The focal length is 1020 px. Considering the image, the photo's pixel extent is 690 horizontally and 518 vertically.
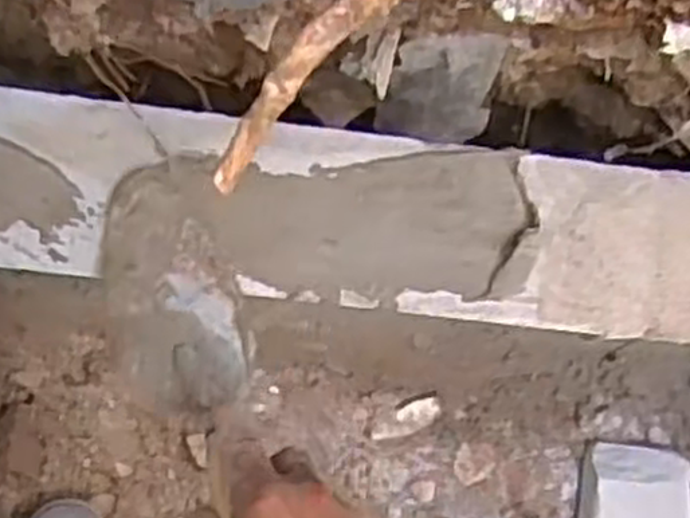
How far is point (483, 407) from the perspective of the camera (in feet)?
3.58

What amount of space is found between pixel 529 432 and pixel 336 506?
0.69 m

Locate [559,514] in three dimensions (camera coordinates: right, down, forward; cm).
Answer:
(22.9, 27.5, 111.6)

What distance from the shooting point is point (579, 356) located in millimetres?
1084

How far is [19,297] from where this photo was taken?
937 mm

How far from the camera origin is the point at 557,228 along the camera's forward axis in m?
0.61

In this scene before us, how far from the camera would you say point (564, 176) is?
0.62 m

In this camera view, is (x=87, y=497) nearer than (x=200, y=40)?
No

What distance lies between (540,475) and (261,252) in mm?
645

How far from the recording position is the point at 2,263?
21.73 inches

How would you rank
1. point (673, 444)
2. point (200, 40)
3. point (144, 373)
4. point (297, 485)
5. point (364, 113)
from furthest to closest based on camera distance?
point (673, 444), point (364, 113), point (200, 40), point (144, 373), point (297, 485)

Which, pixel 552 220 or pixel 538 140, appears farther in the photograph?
pixel 538 140

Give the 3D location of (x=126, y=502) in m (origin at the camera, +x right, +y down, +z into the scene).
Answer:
(-0.215, 0.240, 0.985)

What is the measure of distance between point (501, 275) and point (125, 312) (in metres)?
0.22

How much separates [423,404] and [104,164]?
581 mm

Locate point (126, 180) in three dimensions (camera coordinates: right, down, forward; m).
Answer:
(-0.122, -0.044, 0.564)

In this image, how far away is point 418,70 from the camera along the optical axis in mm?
730

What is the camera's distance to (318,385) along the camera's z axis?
103.5 cm

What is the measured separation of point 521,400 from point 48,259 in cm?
65.9

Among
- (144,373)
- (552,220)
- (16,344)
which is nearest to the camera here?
(144,373)

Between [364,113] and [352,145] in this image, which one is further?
[364,113]

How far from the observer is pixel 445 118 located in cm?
75.9

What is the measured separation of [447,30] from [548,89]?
199mm
